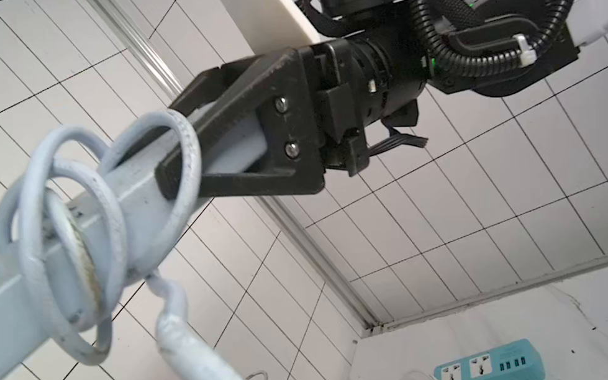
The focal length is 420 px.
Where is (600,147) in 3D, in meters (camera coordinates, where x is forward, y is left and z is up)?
(0.653, -0.433, 0.060)

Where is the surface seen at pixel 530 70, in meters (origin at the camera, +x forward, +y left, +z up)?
(0.266, -0.136, 0.069)

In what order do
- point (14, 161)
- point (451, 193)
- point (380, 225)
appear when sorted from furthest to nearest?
point (380, 225) > point (451, 193) > point (14, 161)

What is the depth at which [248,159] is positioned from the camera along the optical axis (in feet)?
0.68

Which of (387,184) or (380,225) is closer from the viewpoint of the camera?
(387,184)

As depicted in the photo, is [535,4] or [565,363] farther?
[565,363]

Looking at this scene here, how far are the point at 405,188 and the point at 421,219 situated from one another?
70 mm

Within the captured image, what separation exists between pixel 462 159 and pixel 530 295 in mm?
239

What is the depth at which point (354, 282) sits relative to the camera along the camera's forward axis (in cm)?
93.9

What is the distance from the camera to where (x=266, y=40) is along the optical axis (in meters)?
0.23

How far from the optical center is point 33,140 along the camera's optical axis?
581 millimetres

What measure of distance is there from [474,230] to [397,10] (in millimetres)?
590

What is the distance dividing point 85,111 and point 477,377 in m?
0.71

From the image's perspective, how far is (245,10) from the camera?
221 millimetres

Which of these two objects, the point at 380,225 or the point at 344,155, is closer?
the point at 344,155

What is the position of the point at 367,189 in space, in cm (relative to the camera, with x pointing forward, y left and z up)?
(80.3, -11.7, 0.1)

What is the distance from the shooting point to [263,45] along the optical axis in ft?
0.77

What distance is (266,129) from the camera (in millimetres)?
207

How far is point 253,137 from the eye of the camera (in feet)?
0.68

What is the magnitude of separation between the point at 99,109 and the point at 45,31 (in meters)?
0.15

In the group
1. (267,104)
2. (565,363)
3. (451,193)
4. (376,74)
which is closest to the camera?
(267,104)

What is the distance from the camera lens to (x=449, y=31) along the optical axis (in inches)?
10.63

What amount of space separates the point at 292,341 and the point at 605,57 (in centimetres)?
64.3
